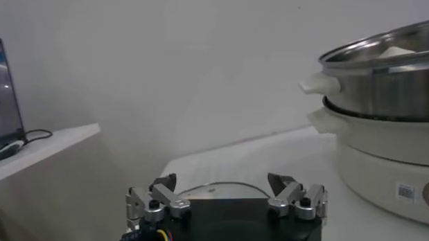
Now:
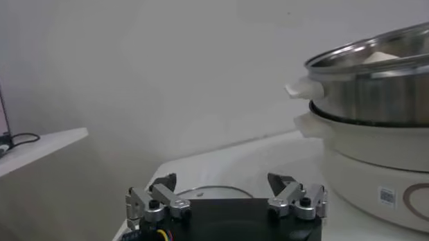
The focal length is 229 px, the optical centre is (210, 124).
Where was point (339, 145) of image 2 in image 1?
[355, 140]
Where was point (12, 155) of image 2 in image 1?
[27, 151]
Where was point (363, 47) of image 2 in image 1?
[378, 42]
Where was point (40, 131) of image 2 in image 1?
[52, 127]
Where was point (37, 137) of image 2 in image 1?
[50, 133]
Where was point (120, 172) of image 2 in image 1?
[130, 169]
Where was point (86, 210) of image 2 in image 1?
[96, 206]
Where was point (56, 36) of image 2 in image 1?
[67, 34]
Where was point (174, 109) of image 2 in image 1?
[183, 105]
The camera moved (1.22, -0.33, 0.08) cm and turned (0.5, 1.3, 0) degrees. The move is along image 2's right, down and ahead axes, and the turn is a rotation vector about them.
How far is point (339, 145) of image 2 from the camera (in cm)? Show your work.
Same point in image 1: (355, 140)
Lens distortion: small
Corrected for the turn = (355, 140) rotated by (-0.5, -1.3, 0) degrees = (348, 142)
Disparity in x = 348 - 339 = 9 px, too small to triangulate
Depth: about 30.9 cm
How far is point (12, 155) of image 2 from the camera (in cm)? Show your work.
Same point in image 1: (27, 151)
Lens distortion: small
Corrected for the turn = (27, 151) rotated by (-0.5, -1.3, 0) degrees = (18, 154)
Disparity in x = 18 - 12 = 6 px, too small to triangulate
Depth: about 41.9 cm
